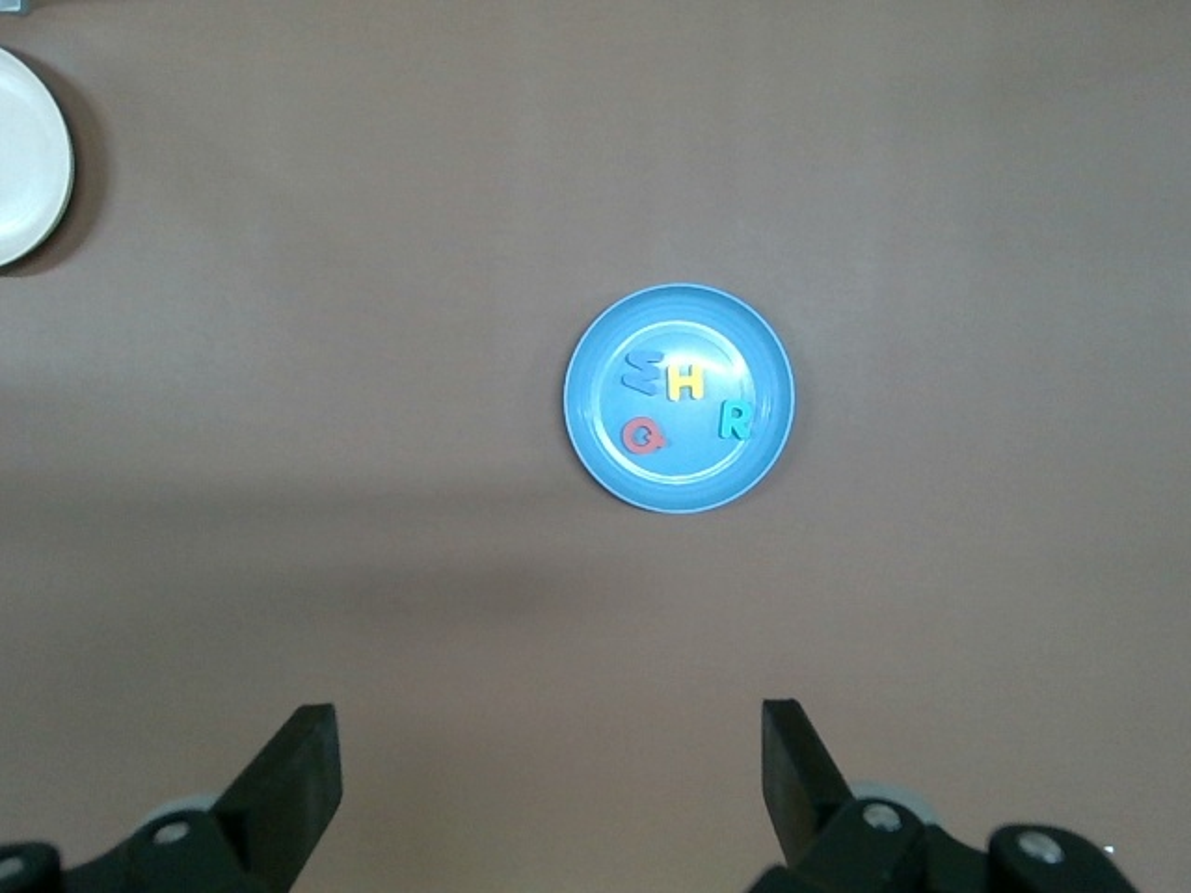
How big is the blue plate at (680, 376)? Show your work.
True span ≈ 19.7 cm
Edges: (564, 399), (793, 399)
Apparent span = 793 − 564 = 229 px
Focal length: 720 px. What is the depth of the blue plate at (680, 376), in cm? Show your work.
Depth = focal length × true span ÷ apparent span = 720 × 19.7 ÷ 229 = 61.9 cm
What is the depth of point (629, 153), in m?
0.628
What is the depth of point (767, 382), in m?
0.629
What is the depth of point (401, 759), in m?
0.676
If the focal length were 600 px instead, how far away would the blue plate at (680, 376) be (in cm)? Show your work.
Depth = focal length × true span ÷ apparent span = 600 × 19.7 ÷ 229 = 51.6 cm
